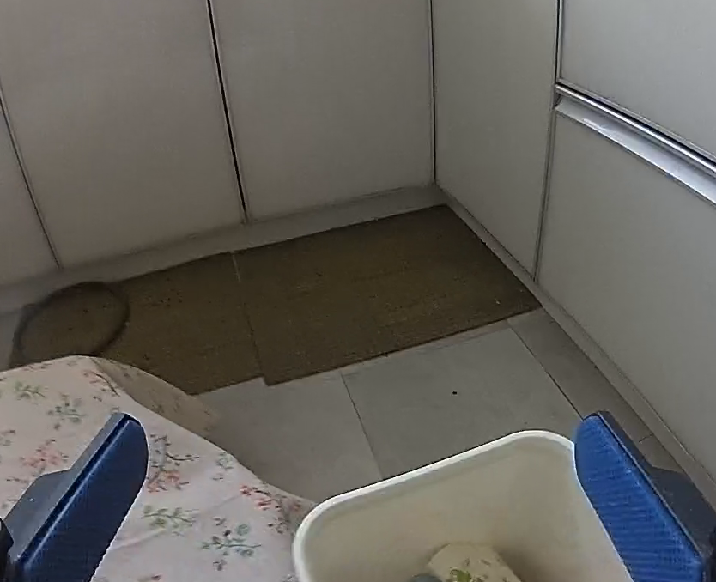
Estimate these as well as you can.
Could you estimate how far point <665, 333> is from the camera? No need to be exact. Close to 54 cm.
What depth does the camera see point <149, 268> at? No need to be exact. 104 cm.
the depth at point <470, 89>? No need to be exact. Point <470, 89> sits about 85 cm away.
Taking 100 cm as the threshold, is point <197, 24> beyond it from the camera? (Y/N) N.
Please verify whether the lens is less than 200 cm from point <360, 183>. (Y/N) Y.
